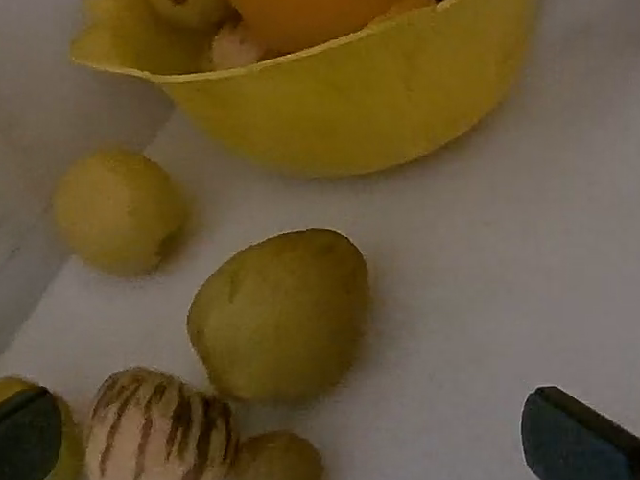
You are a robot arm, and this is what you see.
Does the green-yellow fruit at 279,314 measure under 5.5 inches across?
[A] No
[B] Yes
B
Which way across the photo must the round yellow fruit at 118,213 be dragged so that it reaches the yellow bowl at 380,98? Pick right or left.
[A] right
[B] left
A
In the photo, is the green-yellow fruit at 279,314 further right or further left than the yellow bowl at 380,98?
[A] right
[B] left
B
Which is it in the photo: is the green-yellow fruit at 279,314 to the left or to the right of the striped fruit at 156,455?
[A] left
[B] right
B
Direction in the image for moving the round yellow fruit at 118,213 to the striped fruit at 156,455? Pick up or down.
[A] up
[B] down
B
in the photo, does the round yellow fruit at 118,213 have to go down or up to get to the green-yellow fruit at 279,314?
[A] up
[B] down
B
